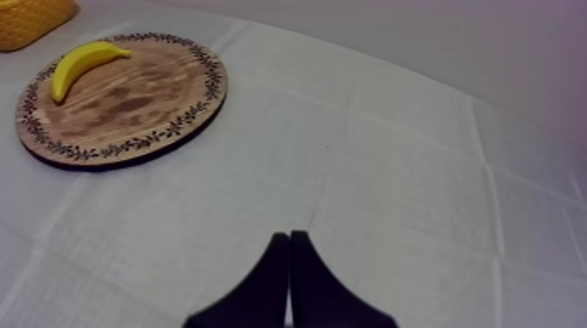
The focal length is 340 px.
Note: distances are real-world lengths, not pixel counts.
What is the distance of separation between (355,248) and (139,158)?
232 millimetres

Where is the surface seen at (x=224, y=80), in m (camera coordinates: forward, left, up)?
(0.430, 0.104, 0.112)

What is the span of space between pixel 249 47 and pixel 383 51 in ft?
0.806

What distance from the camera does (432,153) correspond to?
1.441 feet

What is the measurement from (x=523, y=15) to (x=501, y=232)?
41.9cm

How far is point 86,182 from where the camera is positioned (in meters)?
0.286

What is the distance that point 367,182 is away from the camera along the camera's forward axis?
0.373 metres

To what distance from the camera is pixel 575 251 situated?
36.7cm

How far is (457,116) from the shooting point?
522 mm

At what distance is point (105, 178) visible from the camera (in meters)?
0.296

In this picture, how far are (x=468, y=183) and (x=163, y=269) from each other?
0.375 meters

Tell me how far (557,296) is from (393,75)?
43.8 cm

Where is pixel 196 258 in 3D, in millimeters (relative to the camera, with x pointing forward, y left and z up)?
(266, 89, -78)

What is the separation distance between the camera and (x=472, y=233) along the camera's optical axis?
35.4cm

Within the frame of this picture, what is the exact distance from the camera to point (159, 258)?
25.6 centimetres

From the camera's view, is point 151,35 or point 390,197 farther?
point 151,35

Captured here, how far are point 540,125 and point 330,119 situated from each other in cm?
49.1

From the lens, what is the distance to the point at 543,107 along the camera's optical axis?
1.877 feet

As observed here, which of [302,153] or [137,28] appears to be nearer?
[302,153]

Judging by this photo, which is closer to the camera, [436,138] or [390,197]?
[390,197]

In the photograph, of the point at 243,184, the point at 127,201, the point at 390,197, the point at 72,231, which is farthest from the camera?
the point at 390,197

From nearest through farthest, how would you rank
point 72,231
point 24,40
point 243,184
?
point 72,231, point 243,184, point 24,40

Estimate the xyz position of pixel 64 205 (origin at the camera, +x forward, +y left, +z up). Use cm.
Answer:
(26.1, 22.5, -3.8)
